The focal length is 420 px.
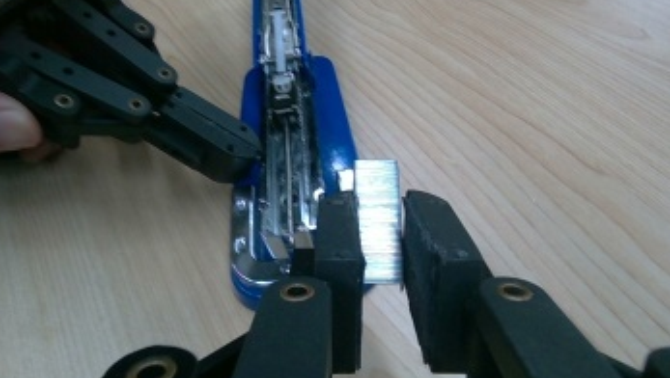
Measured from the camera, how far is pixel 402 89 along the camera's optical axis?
22.1 centimetres

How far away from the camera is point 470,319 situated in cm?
7.2

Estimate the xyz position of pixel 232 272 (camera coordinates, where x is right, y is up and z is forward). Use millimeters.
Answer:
(-39, -32, 158)

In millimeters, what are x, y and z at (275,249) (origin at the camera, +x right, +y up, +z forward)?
(-22, -22, 152)

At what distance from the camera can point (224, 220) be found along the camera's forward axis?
0.609ft

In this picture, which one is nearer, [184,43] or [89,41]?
[89,41]

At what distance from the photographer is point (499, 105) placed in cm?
20.7

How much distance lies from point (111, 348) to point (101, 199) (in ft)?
0.25

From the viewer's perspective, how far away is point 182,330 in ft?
0.52

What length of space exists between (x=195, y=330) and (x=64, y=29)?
0.12 meters

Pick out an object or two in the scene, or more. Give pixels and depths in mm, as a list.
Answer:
- staple strip (377,222): 97 mm

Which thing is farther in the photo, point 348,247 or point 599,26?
point 599,26

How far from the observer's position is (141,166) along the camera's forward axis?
211 millimetres

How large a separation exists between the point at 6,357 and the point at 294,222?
0.404 feet

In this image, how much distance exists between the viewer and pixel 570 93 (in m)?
0.21

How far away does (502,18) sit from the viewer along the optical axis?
0.25m

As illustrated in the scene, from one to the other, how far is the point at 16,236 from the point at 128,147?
0.210 ft

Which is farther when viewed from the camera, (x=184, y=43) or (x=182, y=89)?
(x=184, y=43)
